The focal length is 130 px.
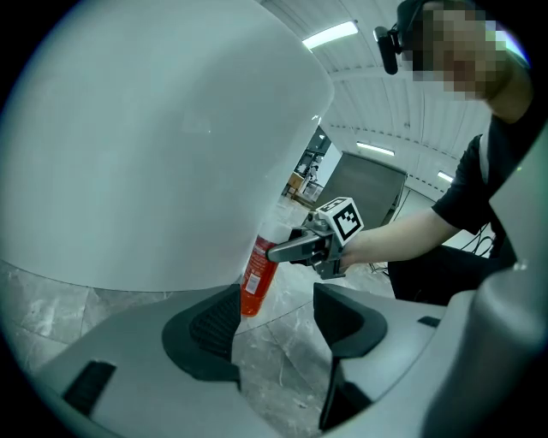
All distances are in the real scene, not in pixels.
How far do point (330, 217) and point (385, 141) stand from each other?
4441 mm

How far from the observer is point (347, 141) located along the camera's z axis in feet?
13.111

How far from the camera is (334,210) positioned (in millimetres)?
218

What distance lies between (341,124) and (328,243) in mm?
4765

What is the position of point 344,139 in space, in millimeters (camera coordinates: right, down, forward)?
(2510, -3000, 3978)

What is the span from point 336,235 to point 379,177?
0.785 meters

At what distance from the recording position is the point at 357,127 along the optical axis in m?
2.961

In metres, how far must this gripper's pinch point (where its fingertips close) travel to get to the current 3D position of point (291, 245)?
0.107

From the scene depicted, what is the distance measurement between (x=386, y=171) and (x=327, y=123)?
4.310m

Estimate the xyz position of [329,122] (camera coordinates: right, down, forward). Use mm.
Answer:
(1746, -3262, 3495)

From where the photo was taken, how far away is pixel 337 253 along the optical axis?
8.75 inches

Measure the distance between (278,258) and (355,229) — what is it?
15.4cm

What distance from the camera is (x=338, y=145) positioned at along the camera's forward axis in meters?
4.383

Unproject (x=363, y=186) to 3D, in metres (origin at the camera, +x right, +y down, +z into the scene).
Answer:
(0.579, -0.228, 0.752)

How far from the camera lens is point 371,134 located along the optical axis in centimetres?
282.1

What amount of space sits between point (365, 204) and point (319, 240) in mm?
725

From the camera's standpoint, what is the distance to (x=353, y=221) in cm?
22.1

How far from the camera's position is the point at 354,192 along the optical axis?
0.788 meters

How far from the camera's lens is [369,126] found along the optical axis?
8.481 feet
